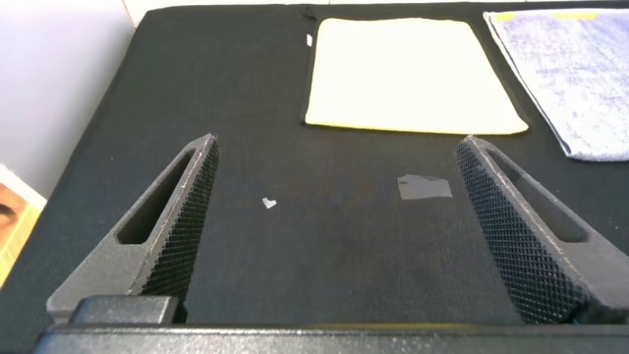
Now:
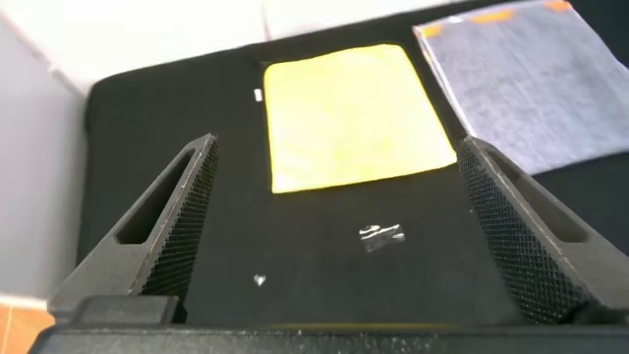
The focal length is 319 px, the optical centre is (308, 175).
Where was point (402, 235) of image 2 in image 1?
[449, 191]
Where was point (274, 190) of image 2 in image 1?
[307, 120]
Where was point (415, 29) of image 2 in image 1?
[485, 14]
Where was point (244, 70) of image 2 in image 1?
[297, 21]
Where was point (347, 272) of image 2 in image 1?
[376, 214]
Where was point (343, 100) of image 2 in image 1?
[398, 58]
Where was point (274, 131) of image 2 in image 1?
[319, 73]
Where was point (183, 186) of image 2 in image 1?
on the gripper
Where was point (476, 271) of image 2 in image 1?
hidden
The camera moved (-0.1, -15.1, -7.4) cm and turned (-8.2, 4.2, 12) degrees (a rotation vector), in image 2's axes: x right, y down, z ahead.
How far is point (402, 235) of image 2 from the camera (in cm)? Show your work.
Match in image 1: (449, 191)
Lens distortion: small
Without the rotation = (449, 191) rotated by (8.2, -4.2, -12) degrees = (419, 119)
Parallax in y = 119 - 235 = -116 px
Pixels from centre = 119 - 175 = -56 px
Depth = (focal length * move down - pixels from centre * move ahead) / parallax = (319 * (-15.1) - (-56) * (-7.4)) / (-116) = (-4816.9 - 414.4) / (-116) = -5231.3 / (-116) = 45.1 cm
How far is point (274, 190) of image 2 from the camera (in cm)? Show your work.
Match in image 1: (307, 120)
Lens distortion: small
Without the rotation = (307, 120) rotated by (8.2, -4.2, -12) degrees = (266, 75)
Parallax in y = 75 - 190 = -115 px
Pixels from centre = 75 - 175 = -100 px
Depth = (focal length * move down - pixels from centre * move ahead) / parallax = (319 * (-15.1) - (-100) * (-7.4)) / (-115) = (-4816.9 - 740) / (-115) = -5556.9 / (-115) = 48.3 cm
